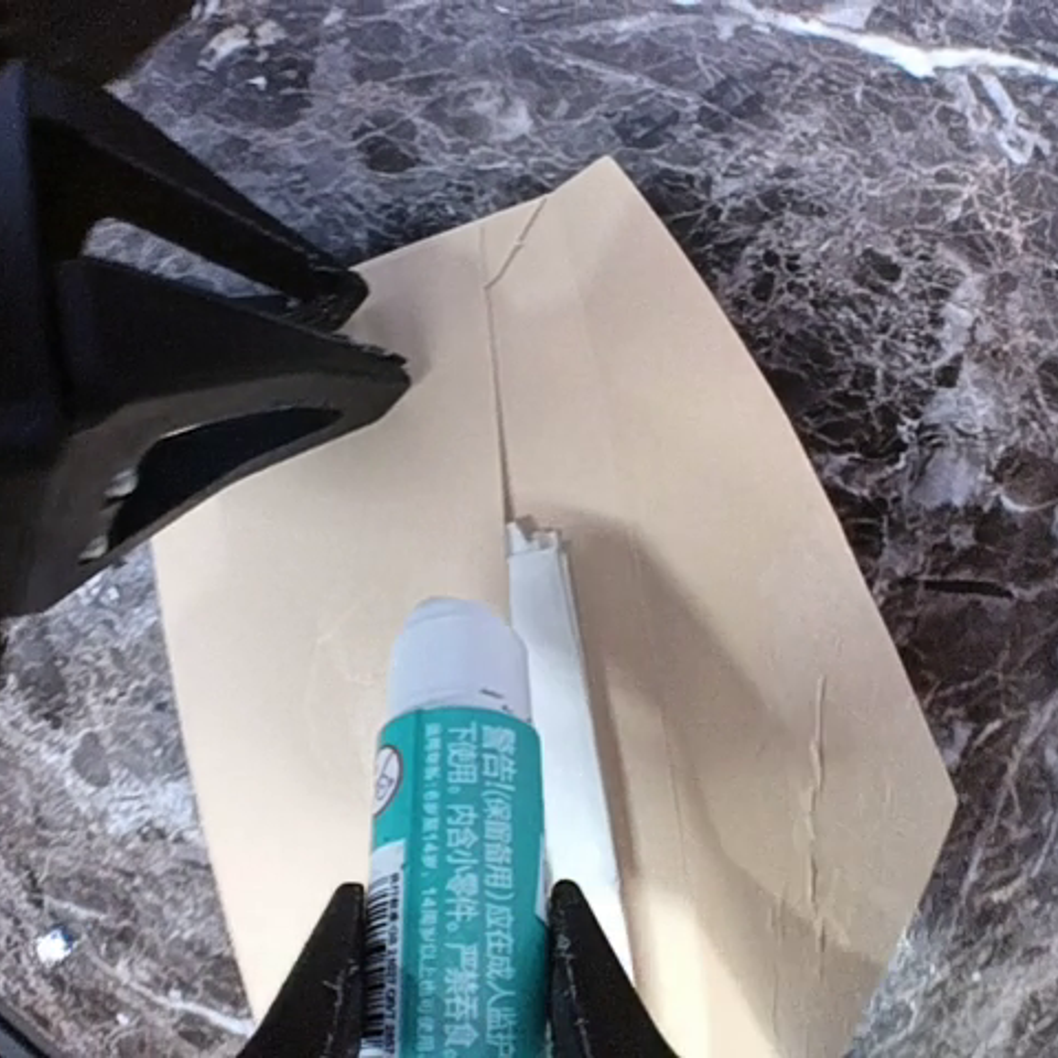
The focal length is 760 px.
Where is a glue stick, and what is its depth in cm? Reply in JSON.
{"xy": [457, 898], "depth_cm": 8.0}
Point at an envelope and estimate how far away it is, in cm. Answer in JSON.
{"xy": [589, 402], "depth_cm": 13.5}
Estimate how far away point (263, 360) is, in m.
0.099
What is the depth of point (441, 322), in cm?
14.6
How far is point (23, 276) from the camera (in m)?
0.071
